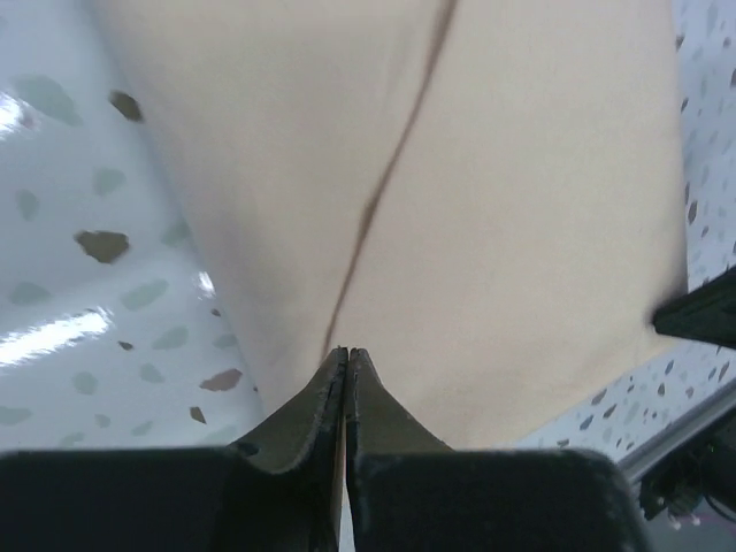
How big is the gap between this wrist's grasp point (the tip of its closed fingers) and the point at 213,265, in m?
0.099

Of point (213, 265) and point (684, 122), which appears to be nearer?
point (213, 265)

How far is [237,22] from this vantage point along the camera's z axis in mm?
180

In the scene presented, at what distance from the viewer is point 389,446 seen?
0.241 ft

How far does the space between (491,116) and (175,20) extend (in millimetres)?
151

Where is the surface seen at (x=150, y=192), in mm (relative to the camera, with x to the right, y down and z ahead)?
(-97, -38, 192)

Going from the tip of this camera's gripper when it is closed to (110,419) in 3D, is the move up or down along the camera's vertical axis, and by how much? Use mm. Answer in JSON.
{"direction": "down", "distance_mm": 43}

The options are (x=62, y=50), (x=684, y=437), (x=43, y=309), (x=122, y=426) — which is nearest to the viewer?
(x=62, y=50)

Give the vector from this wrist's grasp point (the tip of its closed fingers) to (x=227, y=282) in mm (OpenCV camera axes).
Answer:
(-63, -23, 67)

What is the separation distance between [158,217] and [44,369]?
83 mm

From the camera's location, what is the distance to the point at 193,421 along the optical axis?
0.234m

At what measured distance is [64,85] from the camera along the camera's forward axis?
168 mm

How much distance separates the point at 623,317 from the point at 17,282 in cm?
32.7

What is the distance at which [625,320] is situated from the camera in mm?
290

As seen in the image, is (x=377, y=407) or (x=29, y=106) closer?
(x=377, y=407)

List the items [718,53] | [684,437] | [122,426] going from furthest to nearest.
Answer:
[684,437] → [718,53] → [122,426]

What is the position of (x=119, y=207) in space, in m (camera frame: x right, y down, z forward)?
(-0.109, -0.031, 0.189)

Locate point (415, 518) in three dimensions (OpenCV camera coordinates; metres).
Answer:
(0.003, 0.016, 0.031)

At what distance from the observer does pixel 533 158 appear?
24.9 centimetres

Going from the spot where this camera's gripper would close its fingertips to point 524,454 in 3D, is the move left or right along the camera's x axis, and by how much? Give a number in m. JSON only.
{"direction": "right", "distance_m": 0.019}

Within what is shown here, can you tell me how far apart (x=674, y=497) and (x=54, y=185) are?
2.223ft

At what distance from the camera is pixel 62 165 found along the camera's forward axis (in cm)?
17.5

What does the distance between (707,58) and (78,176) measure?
423 millimetres

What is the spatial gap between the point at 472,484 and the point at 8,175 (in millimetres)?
207

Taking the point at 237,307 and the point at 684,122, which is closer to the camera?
the point at 237,307

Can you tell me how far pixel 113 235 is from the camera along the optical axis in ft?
0.625

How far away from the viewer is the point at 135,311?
0.204 m
